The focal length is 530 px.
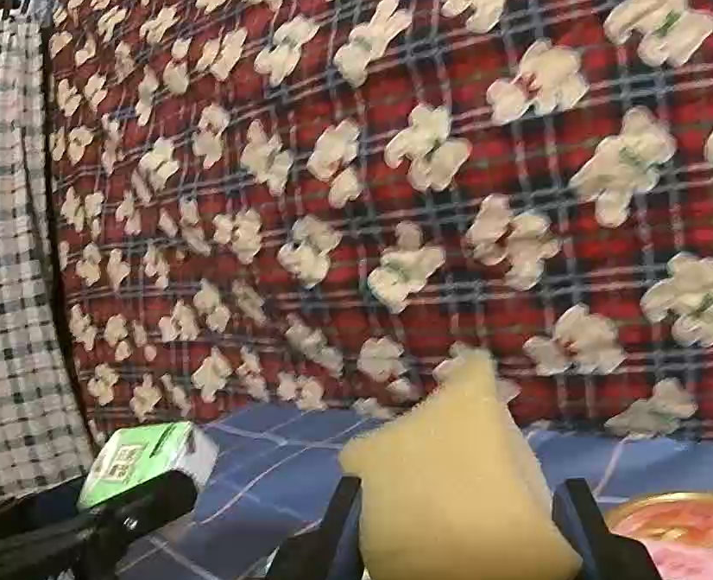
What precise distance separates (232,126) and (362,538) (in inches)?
21.19

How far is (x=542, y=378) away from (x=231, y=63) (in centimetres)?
46.3

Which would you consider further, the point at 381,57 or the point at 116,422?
the point at 116,422

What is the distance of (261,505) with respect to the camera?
0.405 meters

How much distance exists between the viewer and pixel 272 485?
432 millimetres

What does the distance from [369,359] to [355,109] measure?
0.795 feet

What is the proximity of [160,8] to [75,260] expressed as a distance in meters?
0.474

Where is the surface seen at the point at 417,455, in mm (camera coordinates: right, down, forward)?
(13, 36, 110)

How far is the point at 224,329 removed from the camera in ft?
2.300

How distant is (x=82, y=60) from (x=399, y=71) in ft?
2.192

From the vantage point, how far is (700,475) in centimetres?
30.6

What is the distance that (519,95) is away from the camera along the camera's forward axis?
368mm

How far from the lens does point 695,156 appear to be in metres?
0.304

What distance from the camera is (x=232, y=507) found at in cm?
40.6

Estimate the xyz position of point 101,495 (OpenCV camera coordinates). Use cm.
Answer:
(-12.3, 8.9, 21.3)

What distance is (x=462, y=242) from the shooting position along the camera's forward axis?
0.428 metres

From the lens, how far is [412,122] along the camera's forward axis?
0.428 metres

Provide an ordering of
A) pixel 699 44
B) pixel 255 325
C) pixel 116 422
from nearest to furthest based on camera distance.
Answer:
pixel 699 44, pixel 255 325, pixel 116 422

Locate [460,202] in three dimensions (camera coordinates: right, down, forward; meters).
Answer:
(0.082, -0.071, 0.417)

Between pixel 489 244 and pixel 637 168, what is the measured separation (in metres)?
0.132

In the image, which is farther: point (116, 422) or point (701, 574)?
point (116, 422)

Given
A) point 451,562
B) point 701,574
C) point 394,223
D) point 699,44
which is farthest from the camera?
point 394,223

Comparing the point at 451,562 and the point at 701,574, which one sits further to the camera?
the point at 701,574
